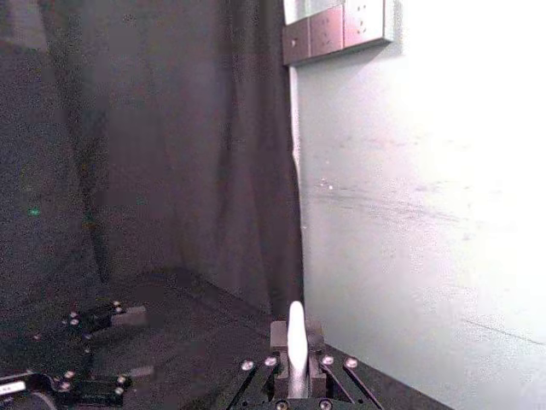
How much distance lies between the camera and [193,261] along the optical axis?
0.862 meters

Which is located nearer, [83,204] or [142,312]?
[142,312]

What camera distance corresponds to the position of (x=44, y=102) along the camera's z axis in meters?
0.630

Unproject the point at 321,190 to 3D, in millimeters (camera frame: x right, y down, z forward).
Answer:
(122, -37, 844)

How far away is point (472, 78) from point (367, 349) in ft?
2.077

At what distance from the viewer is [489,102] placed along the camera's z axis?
552 millimetres

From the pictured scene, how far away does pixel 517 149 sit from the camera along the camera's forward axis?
536 mm

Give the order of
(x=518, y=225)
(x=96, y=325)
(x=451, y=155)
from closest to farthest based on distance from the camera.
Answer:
(x=96, y=325)
(x=518, y=225)
(x=451, y=155)

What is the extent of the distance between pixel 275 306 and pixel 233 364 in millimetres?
469

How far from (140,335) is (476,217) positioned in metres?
0.612

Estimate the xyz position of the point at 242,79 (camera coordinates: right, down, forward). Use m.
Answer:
(-0.072, -0.304, 0.809)

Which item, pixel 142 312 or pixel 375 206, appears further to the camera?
pixel 375 206

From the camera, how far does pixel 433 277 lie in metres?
0.670

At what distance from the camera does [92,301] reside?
680 mm

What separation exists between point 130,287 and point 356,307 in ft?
1.740

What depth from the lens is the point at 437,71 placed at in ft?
1.975

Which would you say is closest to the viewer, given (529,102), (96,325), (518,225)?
(96,325)

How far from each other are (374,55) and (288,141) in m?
0.277

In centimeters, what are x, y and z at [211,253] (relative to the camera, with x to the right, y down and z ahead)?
(-15.8, 12.3, 87.0)

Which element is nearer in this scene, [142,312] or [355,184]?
[142,312]

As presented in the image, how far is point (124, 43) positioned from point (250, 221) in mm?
491

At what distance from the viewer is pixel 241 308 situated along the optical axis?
0.611 metres

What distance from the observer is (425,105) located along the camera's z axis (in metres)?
0.627
